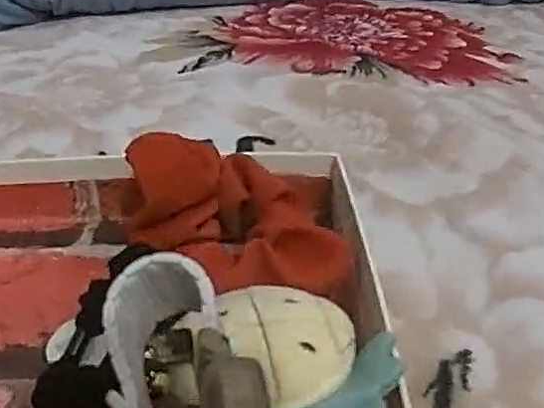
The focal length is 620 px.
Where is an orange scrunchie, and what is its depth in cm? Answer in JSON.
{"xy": [207, 197], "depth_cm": 23.8}
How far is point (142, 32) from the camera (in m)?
0.56
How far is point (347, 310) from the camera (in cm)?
22.2
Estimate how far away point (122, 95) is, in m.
0.42
